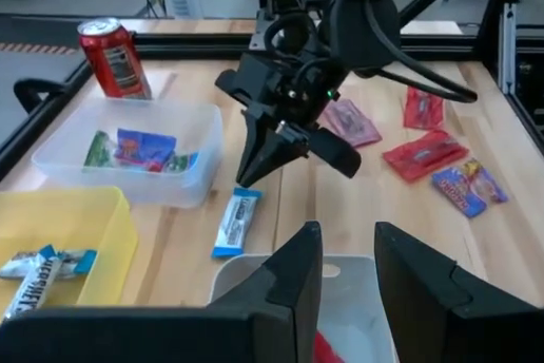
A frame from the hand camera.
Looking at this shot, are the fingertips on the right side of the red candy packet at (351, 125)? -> No
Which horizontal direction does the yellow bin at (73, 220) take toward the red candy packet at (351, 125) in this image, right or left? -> right
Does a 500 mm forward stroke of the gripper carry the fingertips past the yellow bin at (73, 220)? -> Yes
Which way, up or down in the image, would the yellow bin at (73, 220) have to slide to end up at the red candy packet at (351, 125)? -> up
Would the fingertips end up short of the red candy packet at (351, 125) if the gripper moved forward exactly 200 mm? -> Yes
